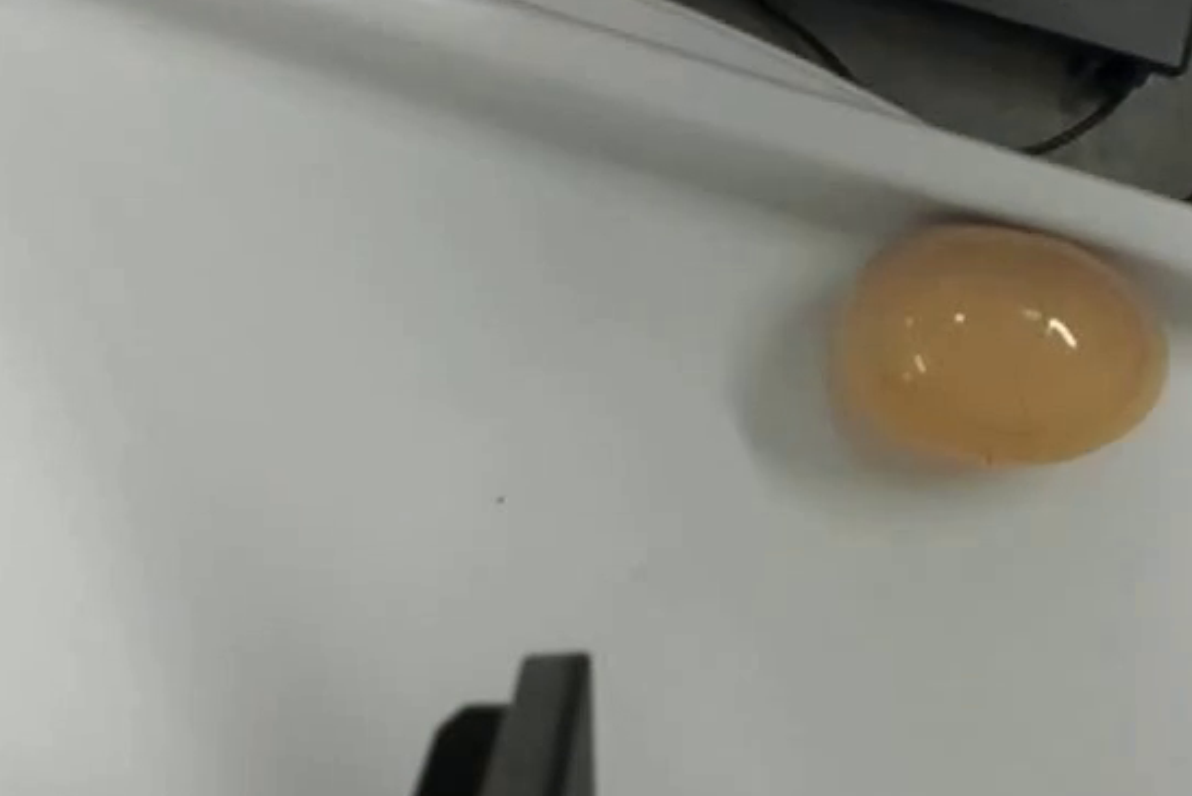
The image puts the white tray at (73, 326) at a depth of 325 mm.
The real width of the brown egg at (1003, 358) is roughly 64 mm.
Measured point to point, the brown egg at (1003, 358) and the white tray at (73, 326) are 187 mm apart.
